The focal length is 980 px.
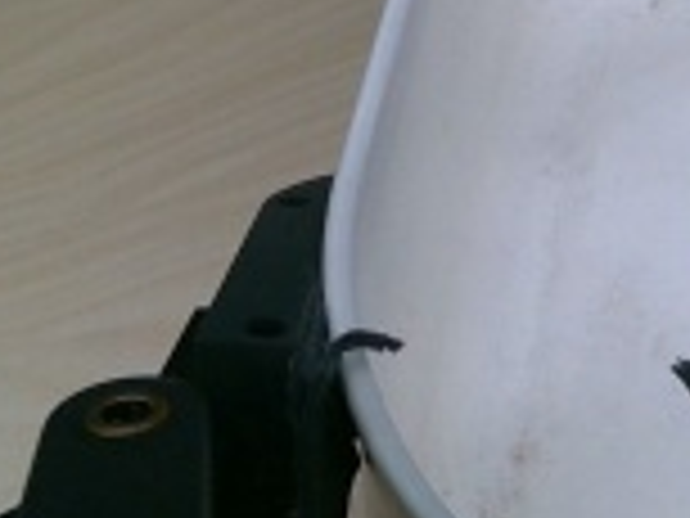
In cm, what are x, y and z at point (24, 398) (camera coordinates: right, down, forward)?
(-7.3, 3.2, 24.0)

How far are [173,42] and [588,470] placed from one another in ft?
0.589

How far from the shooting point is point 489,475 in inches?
8.43

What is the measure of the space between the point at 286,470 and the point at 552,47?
230 millimetres

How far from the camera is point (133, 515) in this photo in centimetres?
6.2

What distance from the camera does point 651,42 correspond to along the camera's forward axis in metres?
0.281

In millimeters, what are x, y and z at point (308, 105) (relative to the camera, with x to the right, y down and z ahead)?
(-10, -45, 287)

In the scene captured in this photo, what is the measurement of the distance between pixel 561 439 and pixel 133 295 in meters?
0.112

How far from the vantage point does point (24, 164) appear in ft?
0.915

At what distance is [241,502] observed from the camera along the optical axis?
0.079 metres

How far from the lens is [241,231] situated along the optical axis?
264 millimetres

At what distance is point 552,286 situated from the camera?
0.782 feet

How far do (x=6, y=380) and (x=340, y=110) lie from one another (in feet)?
0.376

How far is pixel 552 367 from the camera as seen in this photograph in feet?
0.744

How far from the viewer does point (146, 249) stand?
0.857ft

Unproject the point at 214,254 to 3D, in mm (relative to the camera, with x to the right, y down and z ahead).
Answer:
(-33, -2, 260)

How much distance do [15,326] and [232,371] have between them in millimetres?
189
